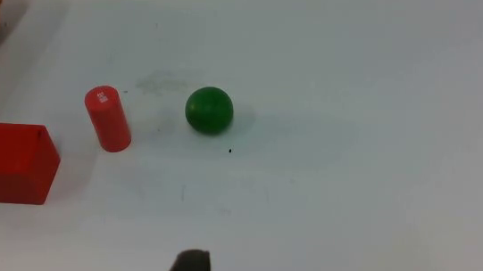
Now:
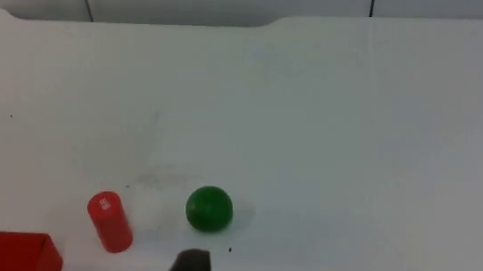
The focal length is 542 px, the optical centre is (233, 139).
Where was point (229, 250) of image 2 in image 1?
[229, 151]
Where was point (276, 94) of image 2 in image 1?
[279, 6]
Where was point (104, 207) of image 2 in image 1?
[102, 100]
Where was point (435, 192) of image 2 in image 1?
[440, 100]
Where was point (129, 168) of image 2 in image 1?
[127, 75]
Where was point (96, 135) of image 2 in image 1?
[93, 42]
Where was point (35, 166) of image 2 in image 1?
[30, 70]
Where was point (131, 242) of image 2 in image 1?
[130, 143]
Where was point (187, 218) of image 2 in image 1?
[187, 119]
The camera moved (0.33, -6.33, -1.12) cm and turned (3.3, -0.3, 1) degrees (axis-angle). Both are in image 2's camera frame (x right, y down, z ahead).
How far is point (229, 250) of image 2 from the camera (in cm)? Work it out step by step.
In image 1: (229, 151)
Lens distortion: small
Without the rotation = (229, 151) rotated by (-3.3, 0.3, -1) degrees = (232, 182)
Shift in y = 182 - 250 = -68 px
Pixels from centre = 182 - 139 = 43 px
Depth = (focal length * move down - pixels from centre * move ahead) / shift = (542 * (-6.33) - 43 * (-1.12)) / (-68) = (-3430.86 - (-48.16)) / (-68) = -3382.7 / (-68) = 49.7 cm
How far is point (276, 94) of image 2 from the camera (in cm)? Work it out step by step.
In image 1: (279, 6)
Lens distortion: small
Without the rotation = (279, 6) rotated by (-3.3, 0.3, -1) degrees = (279, 38)
Shift in y = 38 - 94 = -56 px
Pixels from centre = 38 - 139 = -101 px
Depth = (focal length * move down - pixels from centre * move ahead) / shift = (542 * (-6.33) - (-101) * (-1.12)) / (-56) = (-3430.86 - 113.12) / (-56) = -3543.98 / (-56) = 63.3 cm
